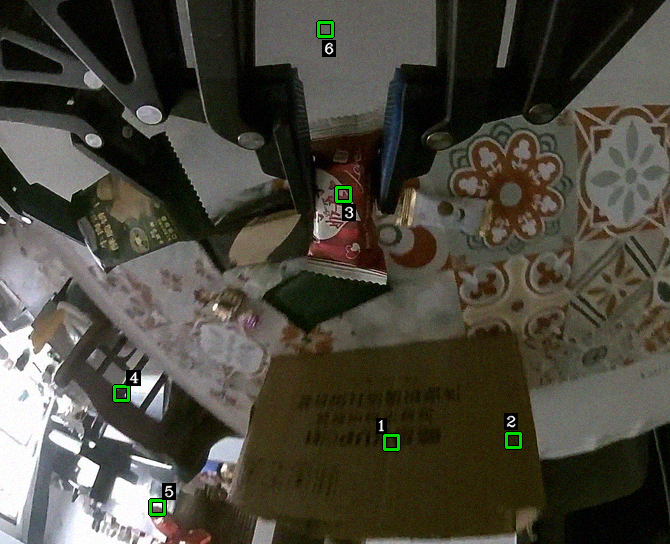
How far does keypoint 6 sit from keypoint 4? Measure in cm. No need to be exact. 60cm
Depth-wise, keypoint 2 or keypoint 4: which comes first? keypoint 2
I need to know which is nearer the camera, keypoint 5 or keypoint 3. keypoint 3
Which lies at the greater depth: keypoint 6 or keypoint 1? keypoint 1
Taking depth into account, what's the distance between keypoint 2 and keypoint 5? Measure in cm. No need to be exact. 272cm
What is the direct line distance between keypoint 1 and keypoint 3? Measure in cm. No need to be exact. 18cm
